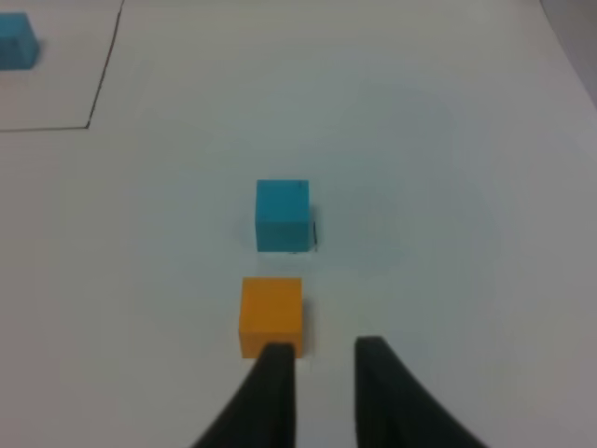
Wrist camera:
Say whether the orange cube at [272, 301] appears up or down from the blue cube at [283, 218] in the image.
Down.
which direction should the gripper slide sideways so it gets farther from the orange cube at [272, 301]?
Right.
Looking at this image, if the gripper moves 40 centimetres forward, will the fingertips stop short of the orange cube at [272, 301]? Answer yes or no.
No.
